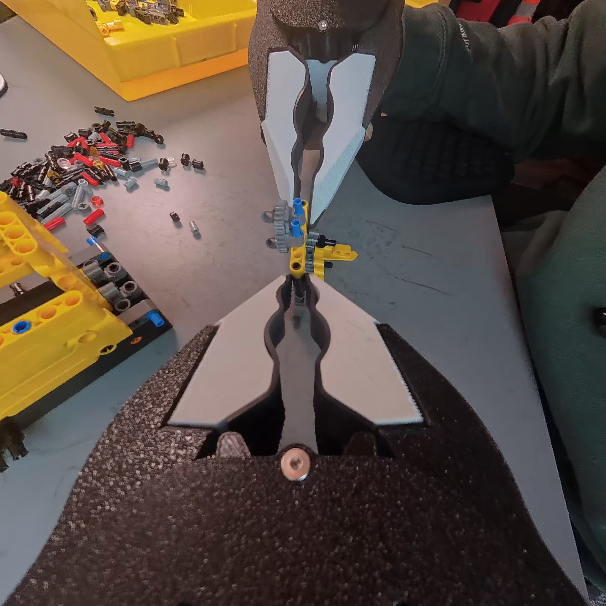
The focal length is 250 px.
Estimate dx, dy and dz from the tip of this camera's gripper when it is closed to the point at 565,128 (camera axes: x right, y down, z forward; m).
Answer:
(0.279, -0.170, 0.117)

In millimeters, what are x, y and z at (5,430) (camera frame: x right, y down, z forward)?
(-139, 59, 119)

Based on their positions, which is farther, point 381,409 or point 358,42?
point 358,42

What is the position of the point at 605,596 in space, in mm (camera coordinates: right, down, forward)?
(192, 186, 161)

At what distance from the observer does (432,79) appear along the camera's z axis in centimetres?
24.7

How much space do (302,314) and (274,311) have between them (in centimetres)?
8.4

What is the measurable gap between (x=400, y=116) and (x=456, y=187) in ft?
0.340

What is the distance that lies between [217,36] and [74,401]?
35.7 cm

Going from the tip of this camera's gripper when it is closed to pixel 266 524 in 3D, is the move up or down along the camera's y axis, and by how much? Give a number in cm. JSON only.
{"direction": "down", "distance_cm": 5.3}

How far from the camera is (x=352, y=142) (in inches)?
6.09

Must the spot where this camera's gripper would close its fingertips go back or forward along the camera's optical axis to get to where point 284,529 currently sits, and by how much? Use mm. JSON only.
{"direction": "back", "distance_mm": 109}

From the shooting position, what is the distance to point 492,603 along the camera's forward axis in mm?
37

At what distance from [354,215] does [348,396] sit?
206 millimetres

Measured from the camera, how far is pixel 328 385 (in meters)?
0.073

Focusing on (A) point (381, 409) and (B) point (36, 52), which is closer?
(A) point (381, 409)

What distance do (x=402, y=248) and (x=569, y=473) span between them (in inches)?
7.95

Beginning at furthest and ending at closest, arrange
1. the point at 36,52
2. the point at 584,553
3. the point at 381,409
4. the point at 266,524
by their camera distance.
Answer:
the point at 36,52, the point at 584,553, the point at 381,409, the point at 266,524

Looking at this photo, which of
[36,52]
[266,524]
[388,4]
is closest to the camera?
[266,524]

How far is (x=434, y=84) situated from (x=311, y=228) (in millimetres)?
219

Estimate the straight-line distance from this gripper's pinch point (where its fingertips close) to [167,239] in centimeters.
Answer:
12.0

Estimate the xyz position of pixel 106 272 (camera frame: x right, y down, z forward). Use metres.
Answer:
(-0.112, -0.017, 0.144)

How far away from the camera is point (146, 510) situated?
0.149ft

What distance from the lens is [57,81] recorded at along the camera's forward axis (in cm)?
25.8

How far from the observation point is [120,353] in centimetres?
14.6

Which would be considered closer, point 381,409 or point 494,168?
point 381,409

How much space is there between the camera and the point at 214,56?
0.907 ft

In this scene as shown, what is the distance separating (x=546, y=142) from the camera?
0.292 meters
